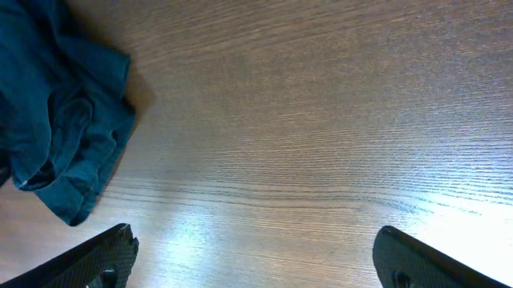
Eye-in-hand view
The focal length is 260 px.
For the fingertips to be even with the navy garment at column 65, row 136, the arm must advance 24 cm.
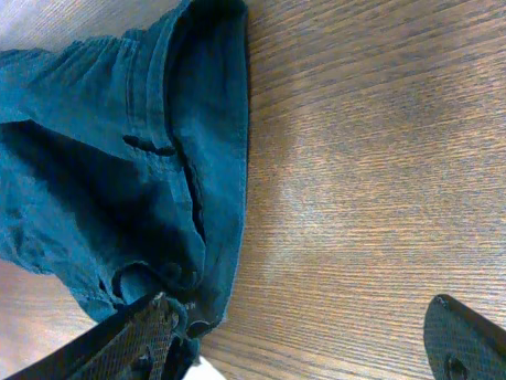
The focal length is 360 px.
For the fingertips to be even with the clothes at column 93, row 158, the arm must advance 19 cm.
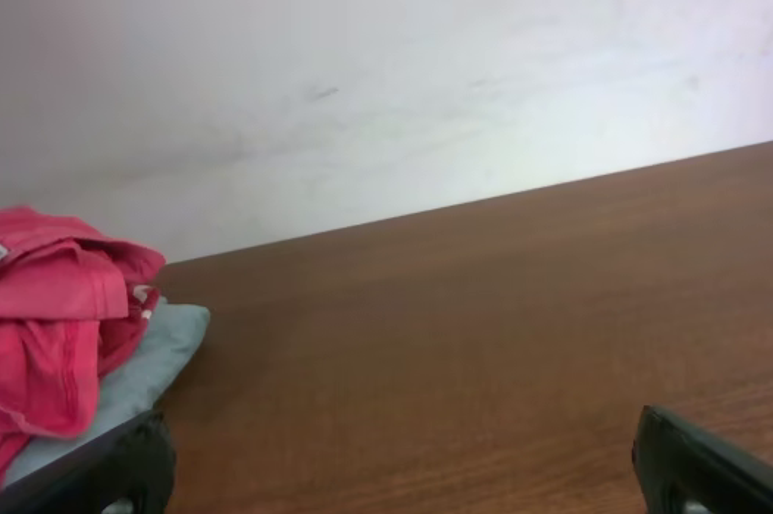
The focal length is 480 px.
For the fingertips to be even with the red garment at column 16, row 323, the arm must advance 17 cm.
